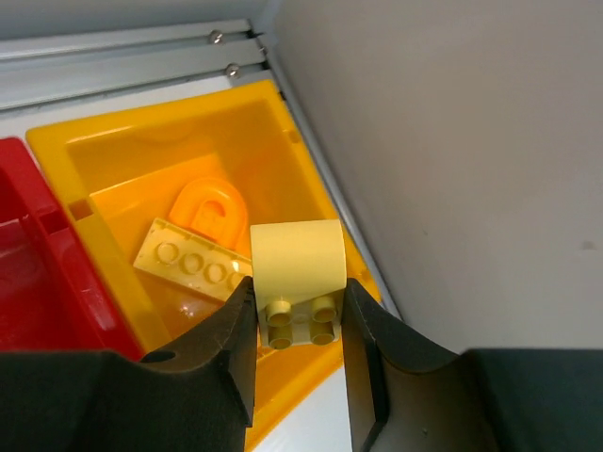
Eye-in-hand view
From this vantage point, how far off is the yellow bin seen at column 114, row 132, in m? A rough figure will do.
0.15 metres
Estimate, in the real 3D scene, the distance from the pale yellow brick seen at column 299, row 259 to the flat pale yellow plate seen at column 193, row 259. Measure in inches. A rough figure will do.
5 inches
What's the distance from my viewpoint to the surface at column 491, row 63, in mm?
230 millimetres
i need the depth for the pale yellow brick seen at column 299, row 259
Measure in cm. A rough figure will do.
13 centimetres
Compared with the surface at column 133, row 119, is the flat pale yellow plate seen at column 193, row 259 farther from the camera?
yes
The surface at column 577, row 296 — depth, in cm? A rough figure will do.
25 centimetres
